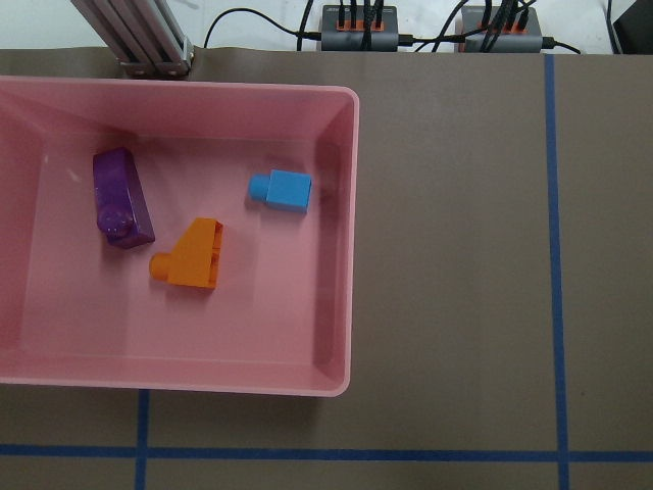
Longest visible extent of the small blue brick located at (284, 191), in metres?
I'd say 0.058 metres.
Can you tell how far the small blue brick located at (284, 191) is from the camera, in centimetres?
About 43.8 centimetres.
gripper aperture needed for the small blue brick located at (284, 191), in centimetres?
It measures about 3.5 centimetres.
